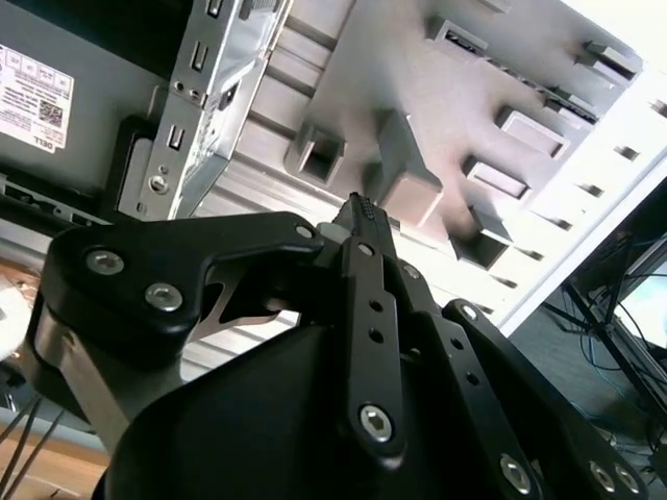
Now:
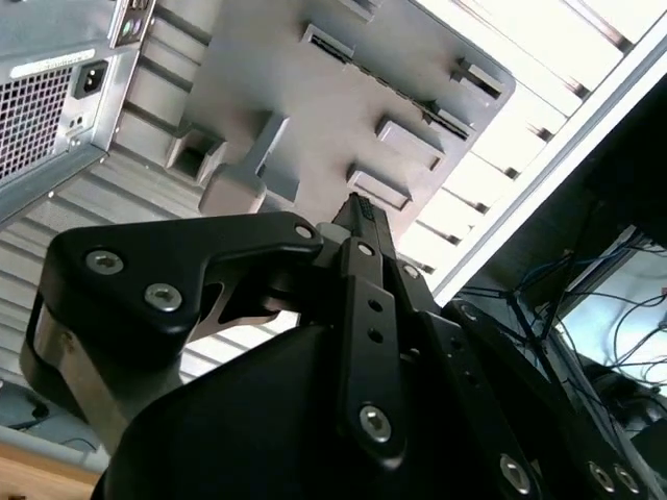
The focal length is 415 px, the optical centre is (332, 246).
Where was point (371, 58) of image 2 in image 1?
[499, 49]
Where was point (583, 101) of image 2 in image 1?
out of view
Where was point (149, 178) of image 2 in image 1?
[266, 184]
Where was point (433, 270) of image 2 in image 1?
[542, 257]
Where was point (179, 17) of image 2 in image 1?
[307, 24]
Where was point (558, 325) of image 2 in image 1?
[616, 309]
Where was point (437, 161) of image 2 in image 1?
[559, 148]
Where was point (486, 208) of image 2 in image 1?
[600, 192]
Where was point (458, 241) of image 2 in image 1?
[569, 226]
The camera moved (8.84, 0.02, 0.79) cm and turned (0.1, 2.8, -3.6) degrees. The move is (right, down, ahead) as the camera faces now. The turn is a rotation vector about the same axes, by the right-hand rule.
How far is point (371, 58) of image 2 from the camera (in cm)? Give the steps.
Same point in image 1: (499, 49)
Lens distortion: small
With the camera's turn undone = (499, 49) rotated by (-0.1, -2.8, 3.6) degrees = (487, 64)
Disparity in x = 487 - 371 = 116 px
Pixels from centre = 487 - 332 = 155 px
Depth = (focal length * move right - pixels from centre * move ahead) / disparity = (415 * 8.84 - 155 * 0.79) / 116 = (3668.6 - 122.45) / 116 = 3546.15 / 116 = 30.6 cm
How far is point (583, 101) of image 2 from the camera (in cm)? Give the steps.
Same point in image 1: out of view, so can't triangulate
Depth ~ 32.6 cm
